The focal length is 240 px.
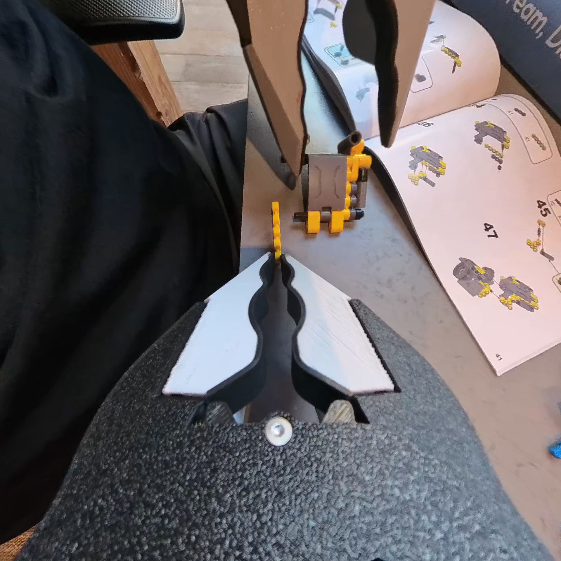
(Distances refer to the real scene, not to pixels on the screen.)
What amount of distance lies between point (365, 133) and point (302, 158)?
0.077 m

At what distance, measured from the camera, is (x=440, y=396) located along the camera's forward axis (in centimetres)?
6.3

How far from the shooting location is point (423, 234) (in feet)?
0.523

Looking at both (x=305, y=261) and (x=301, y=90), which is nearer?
(x=301, y=90)

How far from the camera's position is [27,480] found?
0.369 ft

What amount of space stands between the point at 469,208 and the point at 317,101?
0.466 ft

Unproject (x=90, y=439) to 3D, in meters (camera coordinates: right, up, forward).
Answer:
(-0.043, -0.036, 0.054)

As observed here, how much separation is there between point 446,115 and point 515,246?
0.361 ft

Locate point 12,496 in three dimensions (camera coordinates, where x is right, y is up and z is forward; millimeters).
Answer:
(-128, -103, 112)

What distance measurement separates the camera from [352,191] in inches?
6.16

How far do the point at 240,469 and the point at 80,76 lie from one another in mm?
190

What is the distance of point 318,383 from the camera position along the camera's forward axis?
6.8 centimetres

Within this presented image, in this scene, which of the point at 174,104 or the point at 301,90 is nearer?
the point at 301,90

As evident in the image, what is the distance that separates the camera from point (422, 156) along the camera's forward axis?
16.5 cm

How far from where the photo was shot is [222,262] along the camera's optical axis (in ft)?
0.577

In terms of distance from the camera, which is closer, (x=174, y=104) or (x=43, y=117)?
(x=43, y=117)

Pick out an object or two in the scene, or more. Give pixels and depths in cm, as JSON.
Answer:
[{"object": "assembly", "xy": [328, 185], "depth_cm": 14.7}, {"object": "thin yellow beam", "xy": [275, 230], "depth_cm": 15.2}]

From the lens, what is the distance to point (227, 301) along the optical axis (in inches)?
3.80
